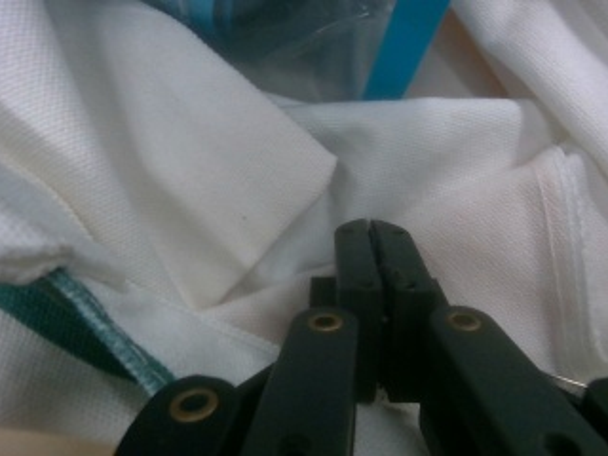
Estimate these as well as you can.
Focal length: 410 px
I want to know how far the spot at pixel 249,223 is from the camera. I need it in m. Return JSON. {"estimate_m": 0.129}
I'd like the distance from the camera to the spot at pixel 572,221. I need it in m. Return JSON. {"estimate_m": 0.135}
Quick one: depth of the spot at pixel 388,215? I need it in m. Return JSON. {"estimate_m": 0.147}
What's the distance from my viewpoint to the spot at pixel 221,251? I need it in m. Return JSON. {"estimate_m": 0.127}
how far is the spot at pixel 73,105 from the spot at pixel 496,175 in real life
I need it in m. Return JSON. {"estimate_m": 0.135}
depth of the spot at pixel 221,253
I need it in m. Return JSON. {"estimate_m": 0.127}
